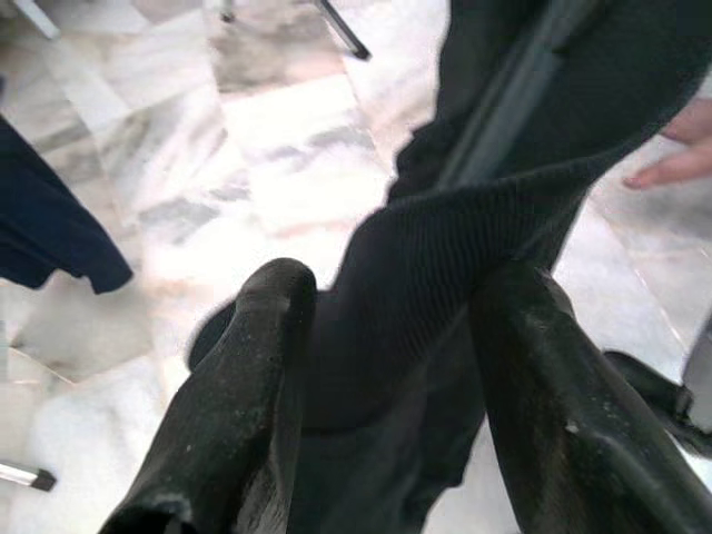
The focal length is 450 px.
Pick the nearer of pixel (58, 463) and pixel (156, 144).

pixel (58, 463)

Which is nearer in depth, pixel (322, 233) or pixel (164, 187)?

pixel (322, 233)

Depth to pixel (142, 128), please.

around 1137 millimeters

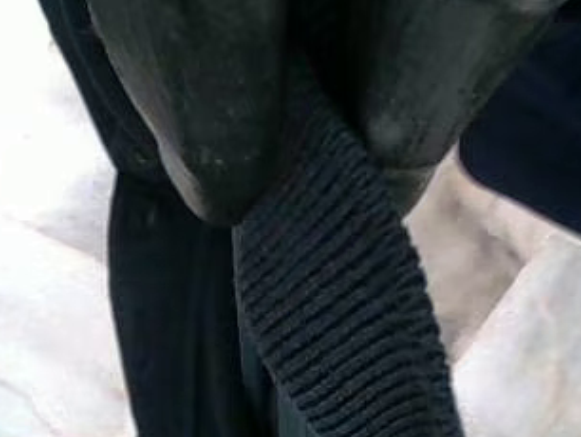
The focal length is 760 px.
Pick the nearer of pixel (247, 246) and pixel (530, 348).

pixel (247, 246)

Which is nearer in depth, pixel (57, 263) or pixel (236, 219)?

pixel (236, 219)

Depth to pixel (280, 170), please.

around 72 millimeters

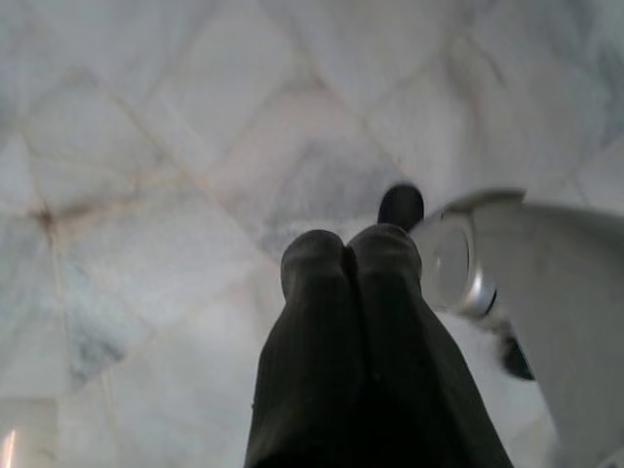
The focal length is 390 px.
Depth to pixel (200, 400), please.

around 659 millimeters

